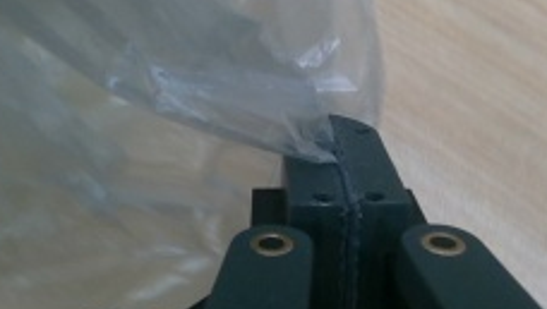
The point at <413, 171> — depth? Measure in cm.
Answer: 14.6 cm.
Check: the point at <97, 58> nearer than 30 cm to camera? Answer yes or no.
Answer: Yes.
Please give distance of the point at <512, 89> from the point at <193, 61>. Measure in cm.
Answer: 9.6 cm.
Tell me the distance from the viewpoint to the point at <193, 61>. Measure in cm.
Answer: 15.5 cm.
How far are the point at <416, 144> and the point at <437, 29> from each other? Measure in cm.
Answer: 4.1 cm.
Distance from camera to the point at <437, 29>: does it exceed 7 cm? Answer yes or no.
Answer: Yes.
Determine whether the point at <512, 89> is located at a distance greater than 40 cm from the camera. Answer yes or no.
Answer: No.
